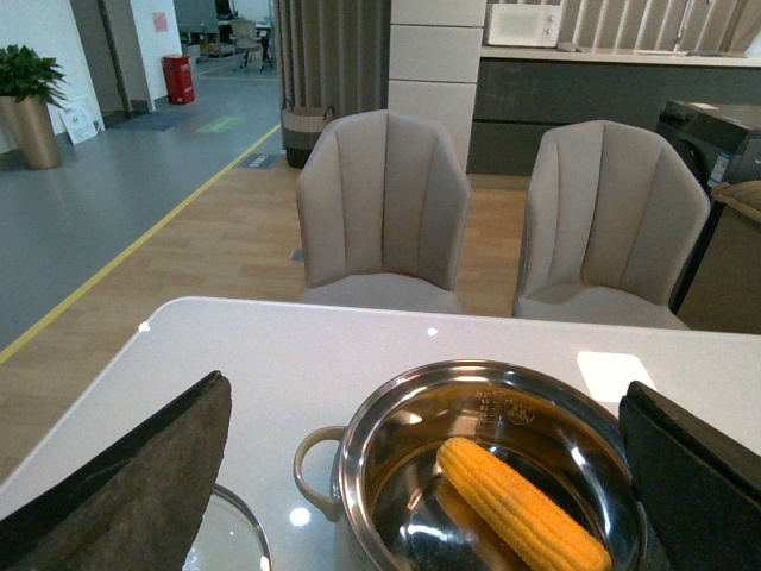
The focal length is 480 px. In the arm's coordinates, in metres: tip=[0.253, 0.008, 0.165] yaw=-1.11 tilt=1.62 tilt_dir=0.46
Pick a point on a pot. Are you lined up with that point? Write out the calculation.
Pot: pixel (357, 477)
Going straight down, the gripper lands: below the image
Gap right in the image: about -0.018 m
Gap up in the image: about 0.172 m
Image right, in the arm's axes = (cos(yaw), sin(yaw)) = (cos(-1.11), sin(-1.11)) = (0.445, -0.896)
Image up, in the arm's axes = (-sin(yaw), cos(yaw)) = (0.896, 0.445)
Move = gap right * image right + gap up * image up = -0.018 * (0.445, -0.896) + 0.172 * (0.896, 0.445) = (0.146, 0.093) m
Goal = tip + move = (0.253, 0.008) + (0.146, 0.093) = (0.399, 0.101) m
Distance to move = sqrt(0.146^2 + 0.093^2) = 0.173 m
Lined up (within 0.02 m)? 0.173 >= 0.02, so no
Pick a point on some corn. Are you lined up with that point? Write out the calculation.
Corn: pixel (524, 516)
Going straight down, the gripper lands: below the image
Gap right in the image: about 0.116 m
Gap up in the image: about 0.173 m
Image right, in the arm's axes = (cos(yaw), sin(yaw)) = (cos(-1.11), sin(-1.11)) = (0.445, -0.896)
Image up, in the arm's axes = (-sin(yaw), cos(yaw)) = (0.896, 0.445)
Move = gap right * image right + gap up * image up = 0.116 * (0.445, -0.896) + 0.173 * (0.896, 0.445) = (0.207, -0.027) m
Goal = tip + move = (0.253, 0.008) + (0.207, -0.027) = (0.460, -0.019) m
Distance to move = sqrt(0.207^2 + (-0.027)^2) = 0.209 m
Lined up (within 0.02 m)? 0.209 >= 0.02, so no
